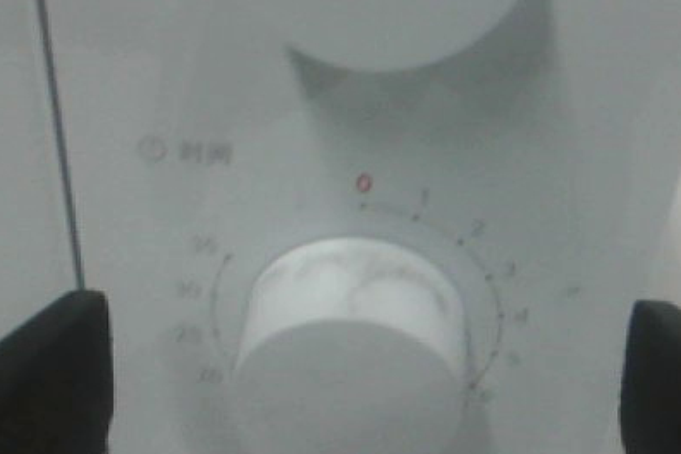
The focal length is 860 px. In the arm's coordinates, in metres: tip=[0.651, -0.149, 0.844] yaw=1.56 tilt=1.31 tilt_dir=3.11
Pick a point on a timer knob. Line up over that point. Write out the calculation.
Timer knob: at (349, 346)
Where the gripper would land: (375, 373)
Gap right in the image ≈ -0.004 m
Gap up in the image ≈ 0.003 m
Image right, in the arm's axes = (cos(yaw), sin(yaw)) = (cos(1.56), sin(1.56)) = (0.011, 1.000)
Image up, in the arm's axes = (-sin(yaw), cos(yaw)) = (-1.000, 0.011)
Move = gap right * image right + gap up * image up = -0.004 * (0.011, 1.000) + 0.003 * (-1.000, 0.011) = (-0.003, -0.004) m
Goal = tip + move = (0.651, -0.149) + (-0.003, -0.004) = (0.648, -0.153) m
Length of the move = sqrt((-0.003)^2 + (-0.004)^2) = 0.005 m
Already lined up (within 0.02 m)? 0.005 < 0.02, so yes
